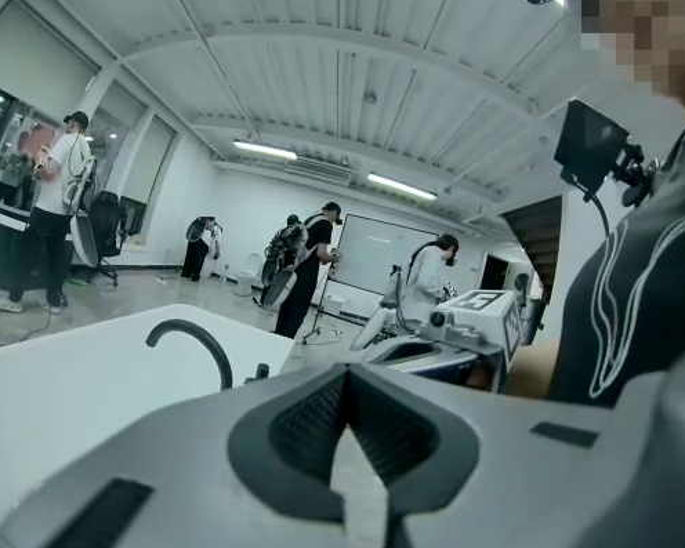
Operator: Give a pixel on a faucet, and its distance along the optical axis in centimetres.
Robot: column 209, row 341, 32 centimeters
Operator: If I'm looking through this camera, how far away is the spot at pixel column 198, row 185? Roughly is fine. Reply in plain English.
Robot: About 342 centimeters from the camera.
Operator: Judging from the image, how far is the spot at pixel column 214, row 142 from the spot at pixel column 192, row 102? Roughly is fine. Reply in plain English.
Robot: Roughly 104 centimeters in a straight line.
